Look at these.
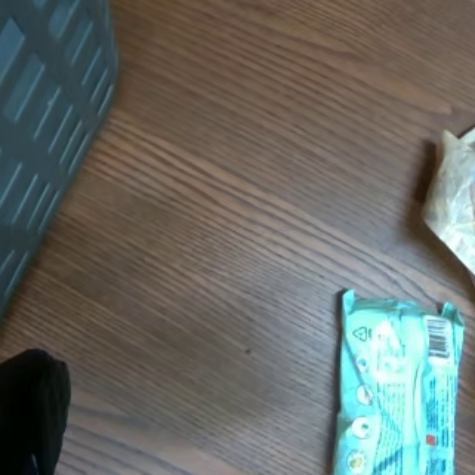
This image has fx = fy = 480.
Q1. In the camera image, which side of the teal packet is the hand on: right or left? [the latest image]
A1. left

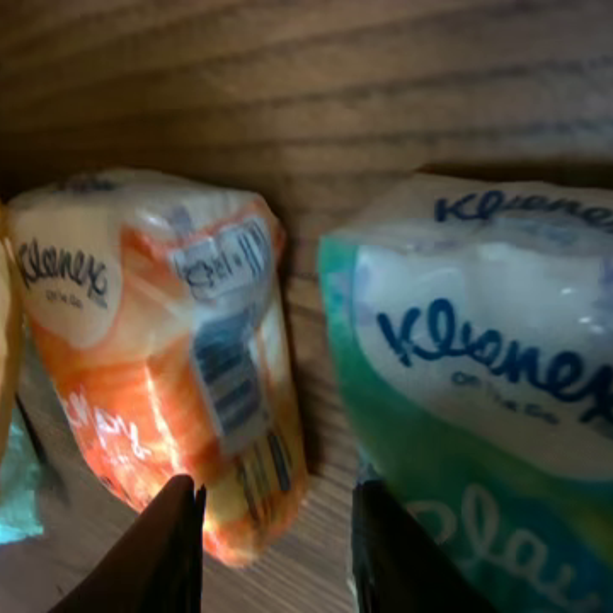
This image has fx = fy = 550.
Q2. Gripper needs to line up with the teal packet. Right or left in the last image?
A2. right

